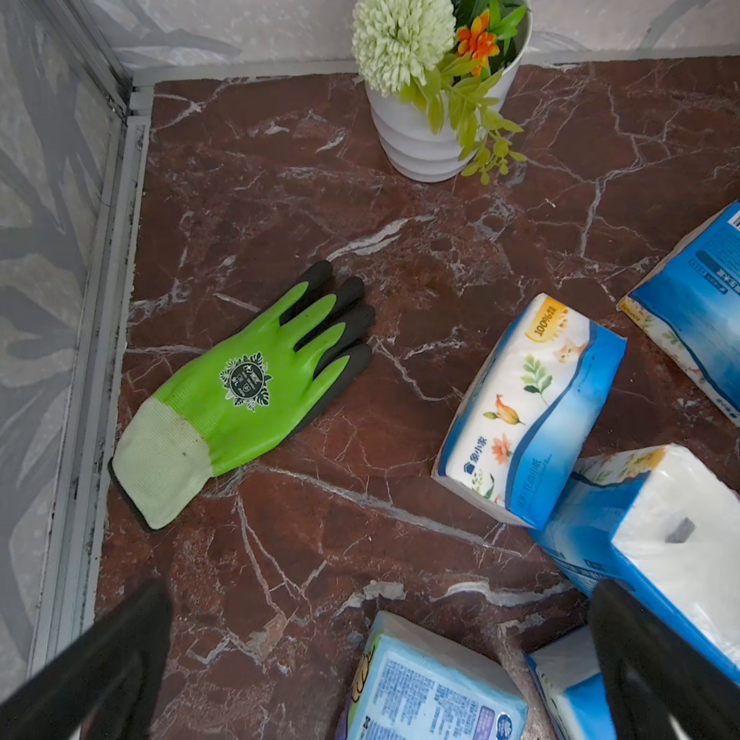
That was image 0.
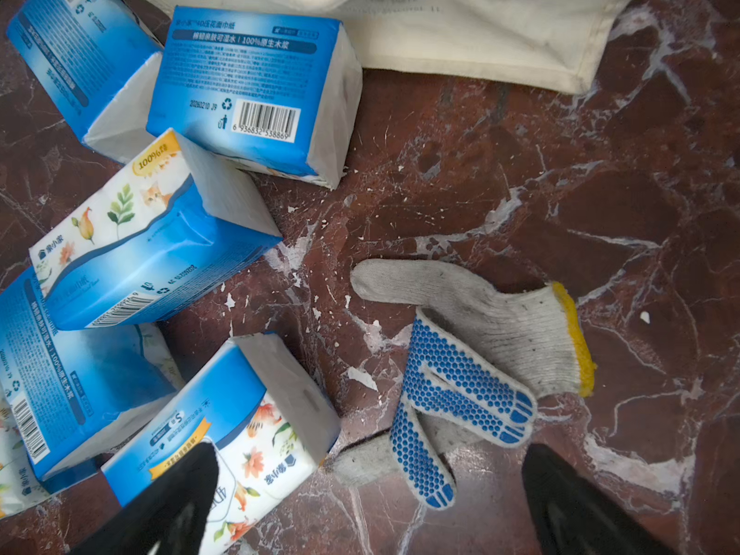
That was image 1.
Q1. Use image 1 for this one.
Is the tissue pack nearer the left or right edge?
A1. left

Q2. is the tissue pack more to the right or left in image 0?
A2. right

